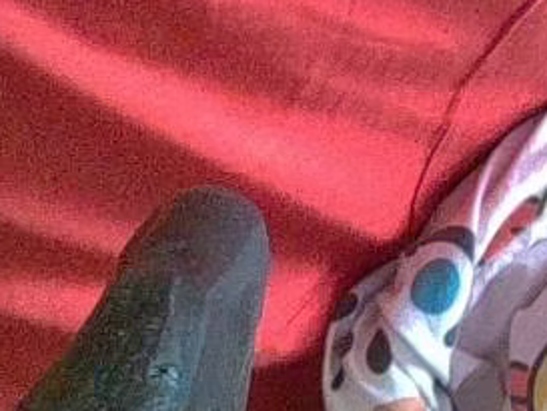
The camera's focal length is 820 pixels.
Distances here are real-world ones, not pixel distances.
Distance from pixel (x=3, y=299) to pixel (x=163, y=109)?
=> In the real scene, pixel (x=163, y=109) and pixel (x=3, y=299) are separated by 91 millimetres, point to point.
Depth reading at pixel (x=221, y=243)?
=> The photo places pixel (x=221, y=243) at a depth of 89 millimetres.
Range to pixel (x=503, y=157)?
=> In this image, the depth of pixel (x=503, y=157) is roughly 428 millimetres.
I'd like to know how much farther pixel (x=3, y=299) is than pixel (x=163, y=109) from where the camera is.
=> Relative to the camera, pixel (x=3, y=299) is deeper than pixel (x=163, y=109) by 43 millimetres.
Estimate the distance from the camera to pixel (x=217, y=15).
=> The camera sees pixel (x=217, y=15) at a depth of 215 millimetres.
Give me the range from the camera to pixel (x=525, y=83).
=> Pixel (x=525, y=83) sits 388 millimetres from the camera.
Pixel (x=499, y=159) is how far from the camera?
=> From the lens, pixel (x=499, y=159) is about 428 millimetres away.
